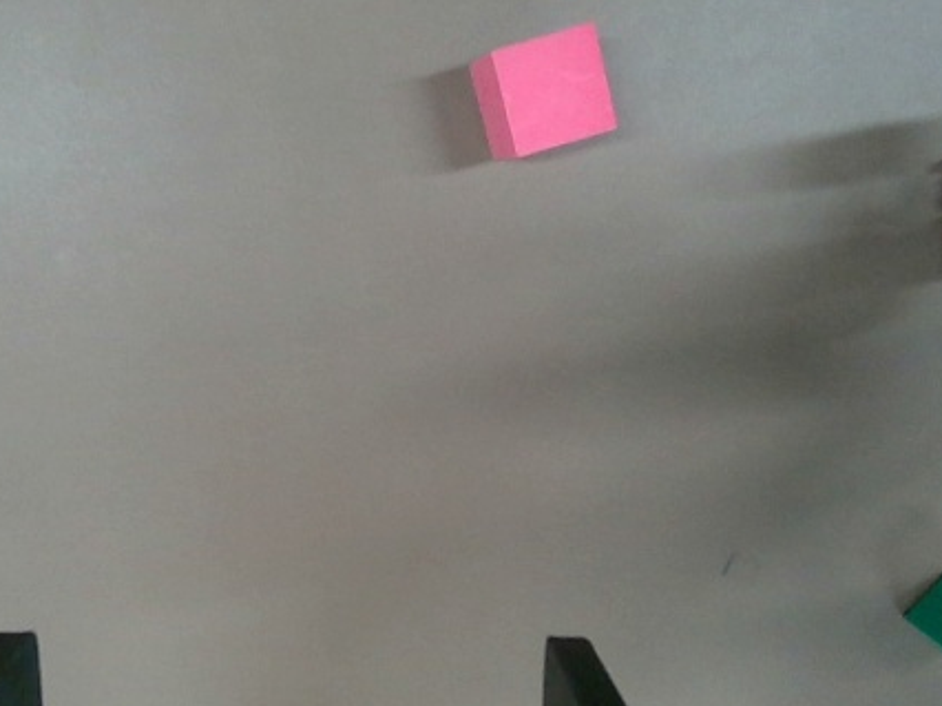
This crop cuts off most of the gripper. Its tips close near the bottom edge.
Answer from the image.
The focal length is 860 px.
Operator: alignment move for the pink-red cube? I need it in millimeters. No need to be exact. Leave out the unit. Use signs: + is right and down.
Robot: 120, -181
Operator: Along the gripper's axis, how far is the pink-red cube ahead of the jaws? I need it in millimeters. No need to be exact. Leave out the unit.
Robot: 323
